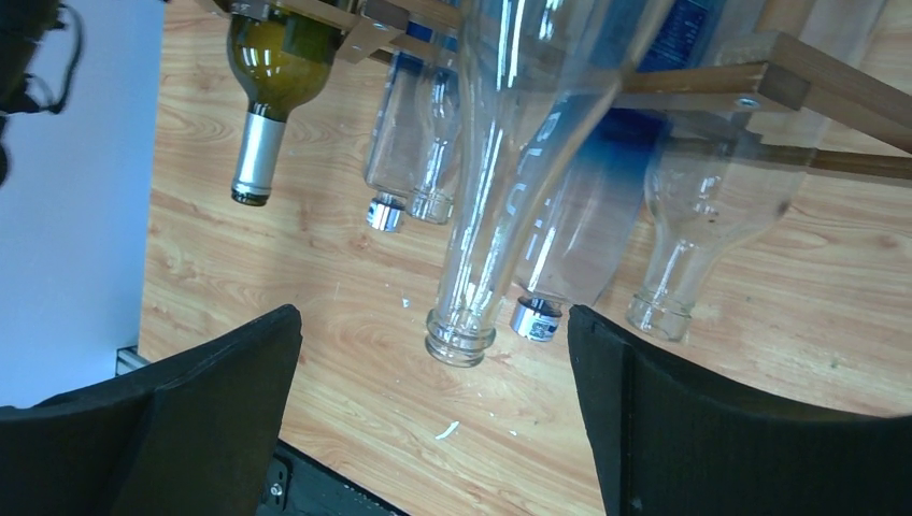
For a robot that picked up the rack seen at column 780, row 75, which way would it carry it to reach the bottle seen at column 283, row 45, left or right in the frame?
left

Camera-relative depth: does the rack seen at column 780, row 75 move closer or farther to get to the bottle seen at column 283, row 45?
farther

